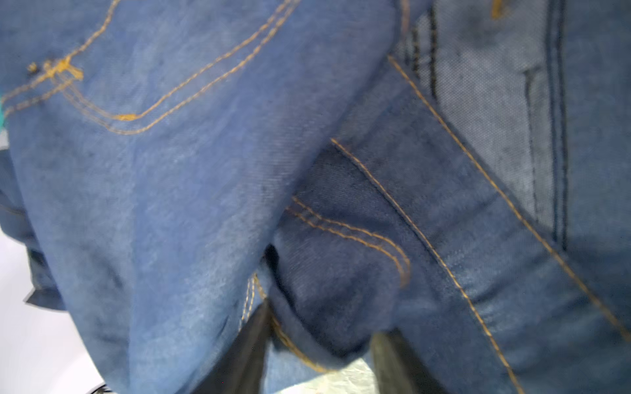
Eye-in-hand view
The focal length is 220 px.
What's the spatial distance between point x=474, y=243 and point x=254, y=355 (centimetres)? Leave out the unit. 9.8
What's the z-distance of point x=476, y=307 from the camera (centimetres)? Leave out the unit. 10.1
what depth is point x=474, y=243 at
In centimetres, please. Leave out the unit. 9.9
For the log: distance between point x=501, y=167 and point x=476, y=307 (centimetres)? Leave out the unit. 6.0
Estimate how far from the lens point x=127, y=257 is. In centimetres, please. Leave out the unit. 14.6
